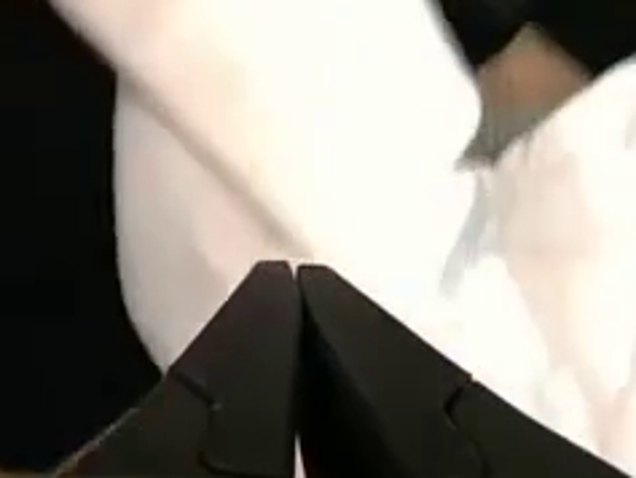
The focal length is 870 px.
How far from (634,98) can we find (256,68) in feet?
0.408

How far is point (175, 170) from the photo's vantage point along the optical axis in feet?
0.685

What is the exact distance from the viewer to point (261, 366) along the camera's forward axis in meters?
0.078

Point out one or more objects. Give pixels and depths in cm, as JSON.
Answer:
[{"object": "white cloth", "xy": [261, 81], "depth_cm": 20.8}]

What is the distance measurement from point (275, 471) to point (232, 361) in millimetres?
18

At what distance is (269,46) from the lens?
0.209m

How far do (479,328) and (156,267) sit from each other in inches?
3.12

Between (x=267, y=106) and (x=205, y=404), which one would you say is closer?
(x=205, y=404)

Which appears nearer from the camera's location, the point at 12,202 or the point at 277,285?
the point at 277,285

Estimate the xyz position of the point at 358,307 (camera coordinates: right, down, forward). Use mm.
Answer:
(4, 7, 93)

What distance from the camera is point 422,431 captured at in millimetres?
68

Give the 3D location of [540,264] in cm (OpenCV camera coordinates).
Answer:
(5.8, 0.6, 23.9)

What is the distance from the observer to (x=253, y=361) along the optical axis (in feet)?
0.258

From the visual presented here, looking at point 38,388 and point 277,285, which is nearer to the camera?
point 277,285

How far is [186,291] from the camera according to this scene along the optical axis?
8.46 inches

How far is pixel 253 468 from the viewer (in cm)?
6.1

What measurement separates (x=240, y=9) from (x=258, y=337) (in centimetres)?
14.0

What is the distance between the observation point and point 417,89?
0.707ft
